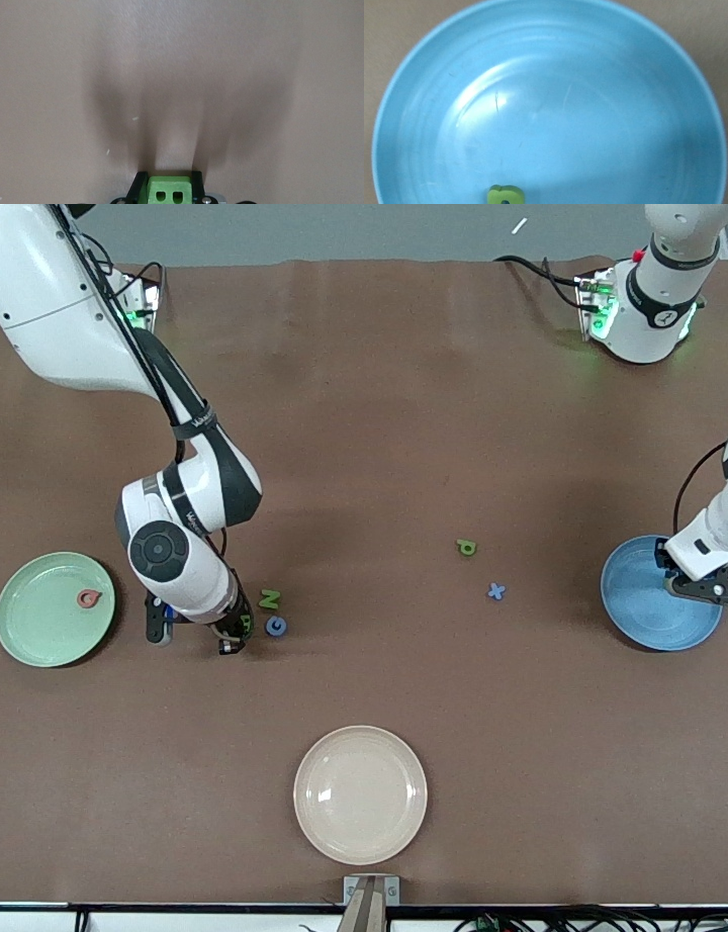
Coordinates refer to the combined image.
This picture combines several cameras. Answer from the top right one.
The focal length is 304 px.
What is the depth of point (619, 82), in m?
0.177
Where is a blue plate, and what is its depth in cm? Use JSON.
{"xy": [574, 103], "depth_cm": 18.3}
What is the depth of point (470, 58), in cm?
18.1
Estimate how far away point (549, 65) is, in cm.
18.0
